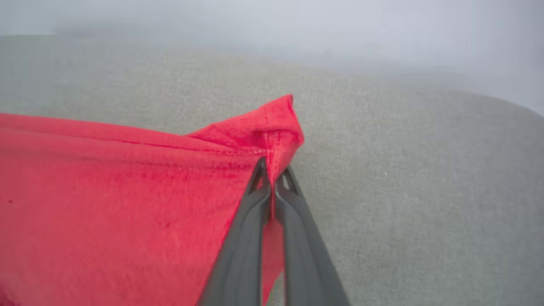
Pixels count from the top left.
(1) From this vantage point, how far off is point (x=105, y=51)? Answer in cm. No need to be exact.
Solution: 33
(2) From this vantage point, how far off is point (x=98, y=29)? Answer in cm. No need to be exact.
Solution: 50
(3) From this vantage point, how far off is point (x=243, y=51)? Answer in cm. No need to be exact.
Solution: 46
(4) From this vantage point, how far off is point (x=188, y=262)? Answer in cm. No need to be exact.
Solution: 17
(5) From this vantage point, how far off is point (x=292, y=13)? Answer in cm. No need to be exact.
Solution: 37
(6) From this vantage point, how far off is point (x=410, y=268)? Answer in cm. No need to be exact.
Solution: 18
